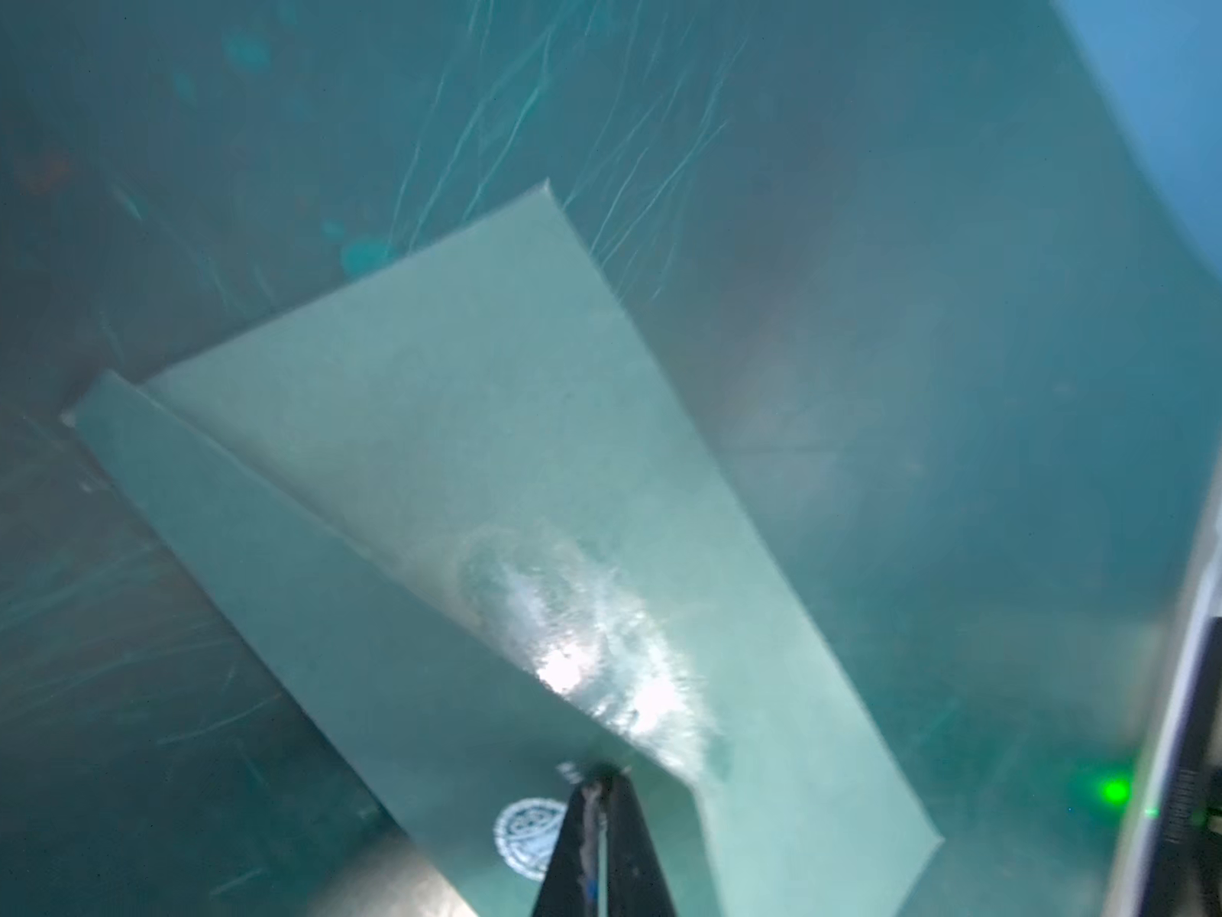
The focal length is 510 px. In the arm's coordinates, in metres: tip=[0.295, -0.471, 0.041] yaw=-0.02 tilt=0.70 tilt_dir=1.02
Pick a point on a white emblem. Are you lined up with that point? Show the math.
White emblem: at (525, 833)
Spot straight below the gripper: (557, 737)
Offset right in the picture ≈ -0.008 m
Offset up in the picture ≈ -0.018 m
Picture right, in the arm's axes = (cos(yaw), sin(yaw)) = (cos(-0.02), sin(-0.02)) = (1.000, -0.020)
Picture up, in the arm's axes = (-sin(yaw), cos(yaw)) = (0.020, 1.000)
Move = offset right × picture right + offset up × picture up = -0.008 × (1.000, -0.020) + (-0.018) × (0.020, 1.000) = (-0.008, -0.018) m
Target = tip + move = (0.295, -0.471) + (-0.008, -0.018) = (0.287, -0.489) m
Length of the move = √((-0.008)² + (-0.018)²) = 0.01970 m
Lined up (within 0.02 m)? 0.01970 < 0.02, so yes
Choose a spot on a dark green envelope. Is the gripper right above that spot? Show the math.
Dark green envelope: at (475, 445)
Spot straight below the gripper: (557, 737)
Offset right in the picture ≈ -0.021 m
Offset up in the picture ≈ 0.064 m
Picture right, in the arm's axes = (cos(yaw), sin(yaw)) = (cos(-0.02), sin(-0.02)) = (1.000, -0.020)
Picture up, in the arm's axes = (-sin(yaw), cos(yaw)) = (0.020, 1.000)
Move = offset right × picture right + offset up × picture up = -0.021 × (1.000, -0.020) + 0.064 × (0.020, 1.000) = (-0.020, 0.064) m
Target = tip + move = (0.295, -0.471) + (-0.020, 0.064) = (0.275, -0.407) m
Length of the move = √((-0.020)² + 0.064²) = 0.067 m
Lined up (within 0.02 m)? 0.067 ≥ 0.02, so no
